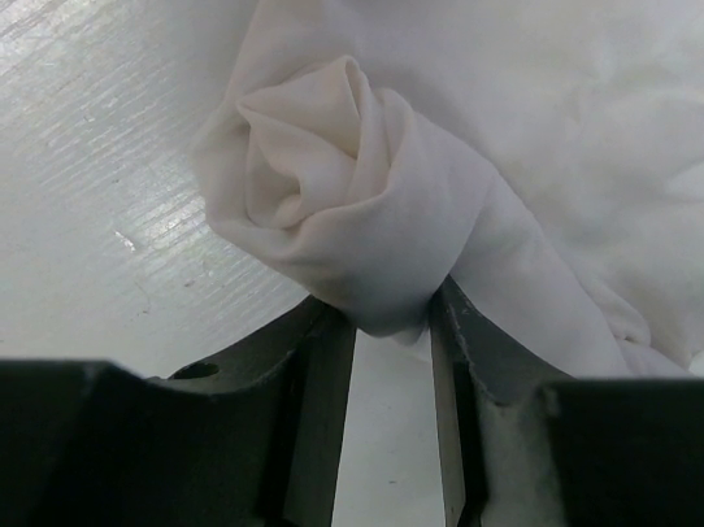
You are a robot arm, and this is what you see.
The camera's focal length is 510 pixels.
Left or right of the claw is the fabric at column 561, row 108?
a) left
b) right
b
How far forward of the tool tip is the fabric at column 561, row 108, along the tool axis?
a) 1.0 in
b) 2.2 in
b
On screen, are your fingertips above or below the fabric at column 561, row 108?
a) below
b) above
a
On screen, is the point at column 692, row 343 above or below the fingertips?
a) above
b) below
b
